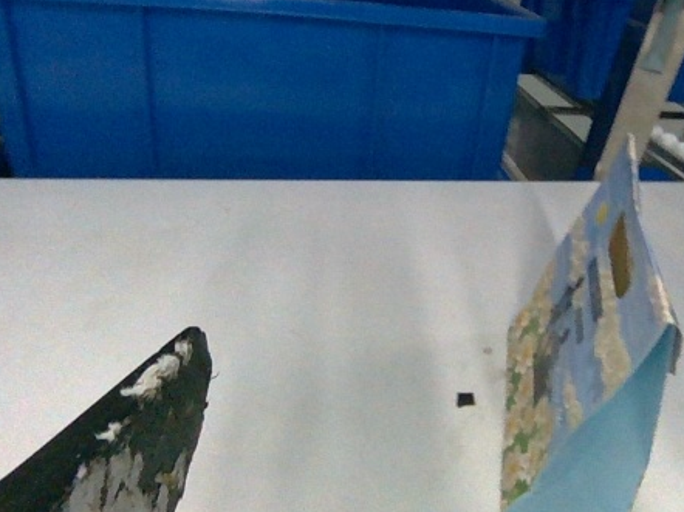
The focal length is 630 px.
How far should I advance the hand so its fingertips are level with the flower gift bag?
about 0.126 metres
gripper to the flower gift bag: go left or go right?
right
